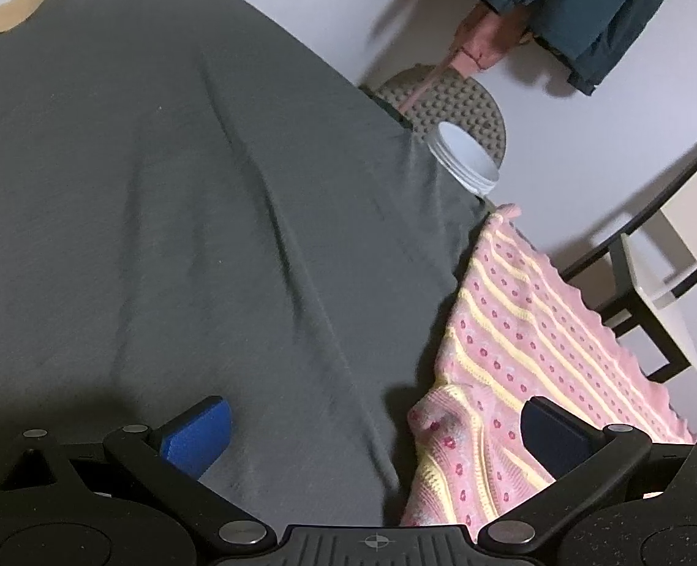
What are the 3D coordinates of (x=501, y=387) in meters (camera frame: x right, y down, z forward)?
(0.117, 0.080, 0.334)

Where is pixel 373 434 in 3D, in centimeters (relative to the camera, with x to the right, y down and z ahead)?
(1.4, 8.8, 25.7)

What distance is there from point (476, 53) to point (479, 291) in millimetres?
986

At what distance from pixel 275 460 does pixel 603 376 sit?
1.305ft

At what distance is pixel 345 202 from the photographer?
1.199 ft

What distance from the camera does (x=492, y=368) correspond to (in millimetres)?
343

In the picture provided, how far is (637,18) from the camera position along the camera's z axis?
3.134 ft

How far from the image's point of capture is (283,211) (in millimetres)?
316

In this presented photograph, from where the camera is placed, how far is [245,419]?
0.713ft

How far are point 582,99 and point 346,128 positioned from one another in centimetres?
127.6

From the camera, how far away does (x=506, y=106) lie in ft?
4.728

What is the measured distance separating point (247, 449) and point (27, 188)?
18.4 centimetres

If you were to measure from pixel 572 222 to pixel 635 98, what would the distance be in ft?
1.708

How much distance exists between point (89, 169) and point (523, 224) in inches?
63.54

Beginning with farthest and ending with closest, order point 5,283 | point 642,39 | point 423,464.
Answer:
point 642,39, point 423,464, point 5,283

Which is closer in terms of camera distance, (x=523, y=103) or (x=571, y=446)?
(x=571, y=446)

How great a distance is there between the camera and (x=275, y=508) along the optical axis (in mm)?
198

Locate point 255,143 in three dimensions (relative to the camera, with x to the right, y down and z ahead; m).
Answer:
(-0.073, -0.108, 0.342)

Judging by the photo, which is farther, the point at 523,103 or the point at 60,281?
the point at 523,103

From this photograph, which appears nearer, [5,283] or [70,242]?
[5,283]

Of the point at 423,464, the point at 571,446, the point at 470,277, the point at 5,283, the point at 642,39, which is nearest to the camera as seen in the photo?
the point at 571,446

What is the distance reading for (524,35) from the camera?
1.091 metres

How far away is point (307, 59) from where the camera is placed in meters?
0.473
